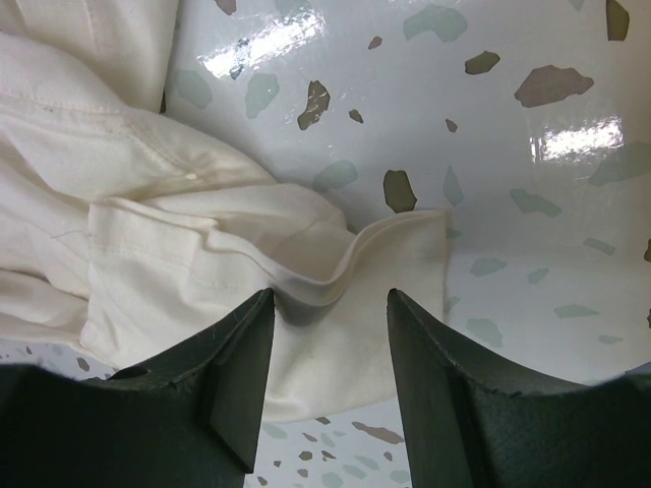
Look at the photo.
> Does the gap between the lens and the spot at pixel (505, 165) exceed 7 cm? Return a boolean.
True
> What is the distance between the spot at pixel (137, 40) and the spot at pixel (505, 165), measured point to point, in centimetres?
Roughly 14.1 cm.
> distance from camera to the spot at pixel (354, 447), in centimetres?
Roughly 25.1 cm.
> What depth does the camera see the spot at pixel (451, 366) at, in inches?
Roughly 3.1 in.
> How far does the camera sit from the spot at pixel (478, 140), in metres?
Roughly 0.138 m.
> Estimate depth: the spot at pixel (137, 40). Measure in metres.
Roughly 0.146 m.
